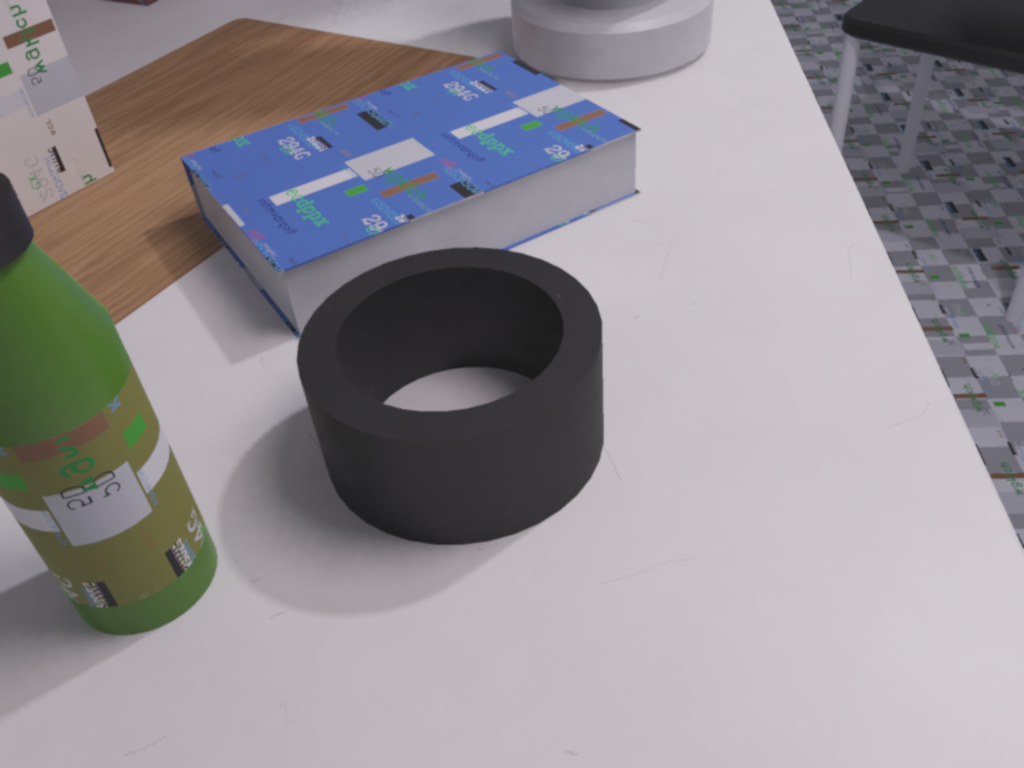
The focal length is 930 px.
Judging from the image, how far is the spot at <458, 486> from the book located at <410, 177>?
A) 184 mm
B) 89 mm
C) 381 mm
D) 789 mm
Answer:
A
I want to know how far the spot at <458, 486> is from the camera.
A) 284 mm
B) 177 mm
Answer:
A
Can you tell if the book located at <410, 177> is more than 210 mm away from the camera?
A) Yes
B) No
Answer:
A
